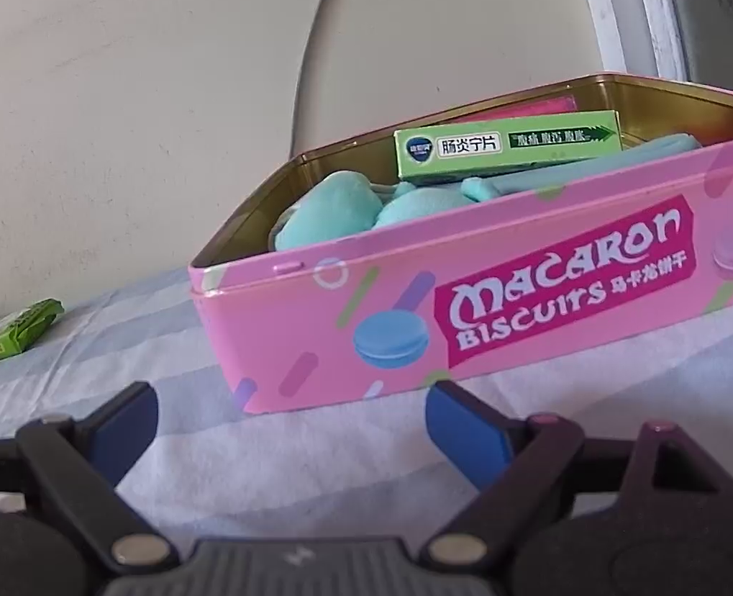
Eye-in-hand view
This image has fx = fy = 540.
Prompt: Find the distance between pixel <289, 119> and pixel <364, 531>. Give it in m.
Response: around 0.415 m

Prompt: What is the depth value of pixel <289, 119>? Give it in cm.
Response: around 48.7 cm

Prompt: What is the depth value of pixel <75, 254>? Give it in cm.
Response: around 49.3 cm

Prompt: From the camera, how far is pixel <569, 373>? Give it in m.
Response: around 0.200 m

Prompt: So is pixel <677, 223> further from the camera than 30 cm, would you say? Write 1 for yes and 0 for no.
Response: 0

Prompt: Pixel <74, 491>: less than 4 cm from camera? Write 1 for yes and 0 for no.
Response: 0

